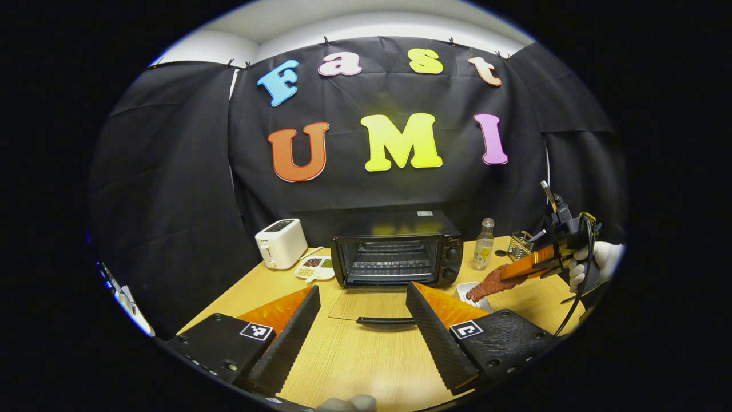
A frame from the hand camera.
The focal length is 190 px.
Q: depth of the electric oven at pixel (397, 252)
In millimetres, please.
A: 577
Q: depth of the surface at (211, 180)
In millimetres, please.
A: 598
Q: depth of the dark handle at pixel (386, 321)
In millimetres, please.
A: 315
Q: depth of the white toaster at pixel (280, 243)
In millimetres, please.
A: 553
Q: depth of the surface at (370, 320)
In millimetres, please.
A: 321
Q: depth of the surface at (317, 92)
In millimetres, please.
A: 678
